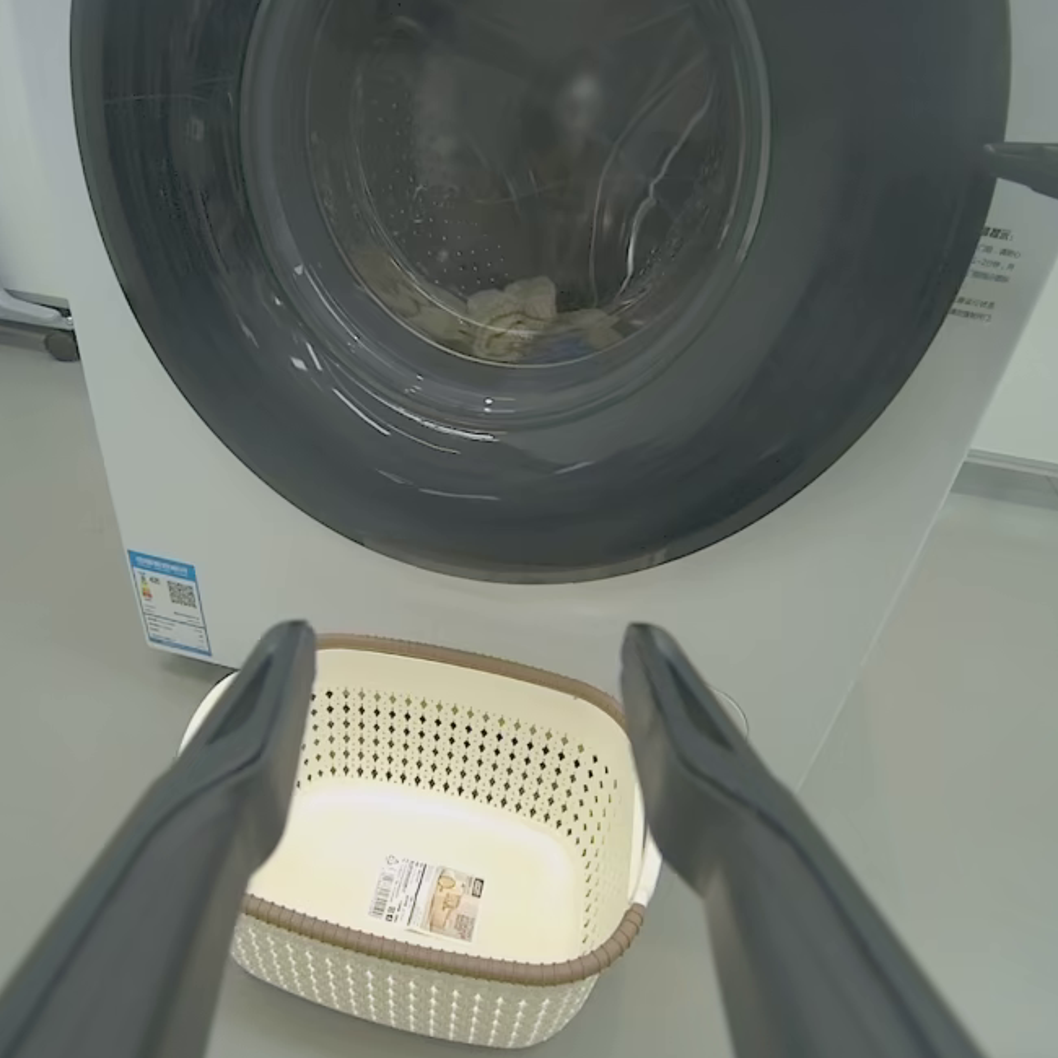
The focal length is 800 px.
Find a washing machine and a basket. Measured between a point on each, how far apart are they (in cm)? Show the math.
Washing machine: at (207, 498), depth ~ 61.5 cm
Basket: at (435, 744), depth ~ 62.5 cm
Gap in the image plane ~ 26.1 cm
Depth gap = 62.5 - 61.5 = 1.0 cm
Total distance = sqrt(gap in the image plane**2 + depth gap**2) = sqrt(26.1**2 + 1.0**2) = 26.1 cm
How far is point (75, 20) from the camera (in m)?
0.41
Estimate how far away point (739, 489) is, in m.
0.43
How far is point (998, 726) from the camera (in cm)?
75.1
